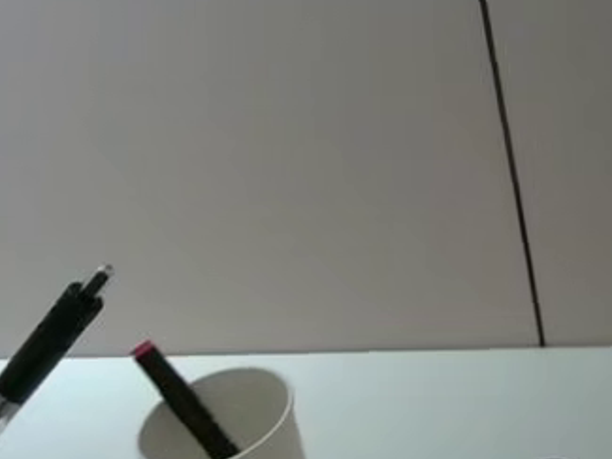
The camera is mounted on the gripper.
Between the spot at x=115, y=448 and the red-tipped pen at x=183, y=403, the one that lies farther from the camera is the spot at x=115, y=448.
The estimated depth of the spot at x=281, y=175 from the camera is 0.572 m.
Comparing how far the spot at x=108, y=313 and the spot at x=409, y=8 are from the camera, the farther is the spot at x=108, y=313.
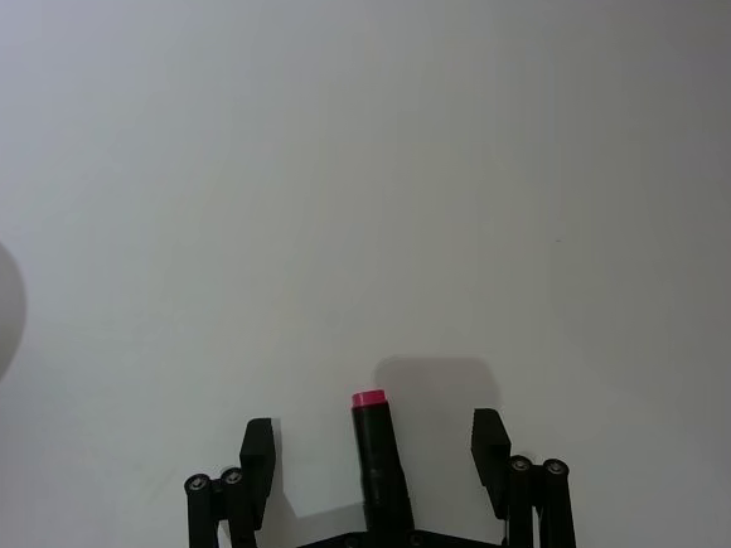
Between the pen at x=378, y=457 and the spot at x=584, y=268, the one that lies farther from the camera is the spot at x=584, y=268.
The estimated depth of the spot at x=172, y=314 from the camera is 0.203 m.
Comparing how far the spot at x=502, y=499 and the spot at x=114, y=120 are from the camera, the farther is the spot at x=114, y=120.
